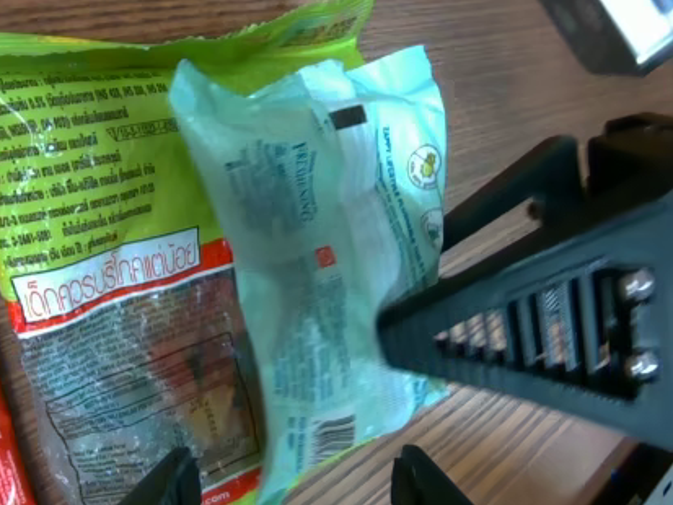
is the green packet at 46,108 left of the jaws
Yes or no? yes
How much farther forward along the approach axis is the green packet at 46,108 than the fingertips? 2.1 inches
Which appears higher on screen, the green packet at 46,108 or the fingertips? the green packet at 46,108
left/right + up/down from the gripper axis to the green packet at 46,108 2.2 inches to the left and 2.2 inches up
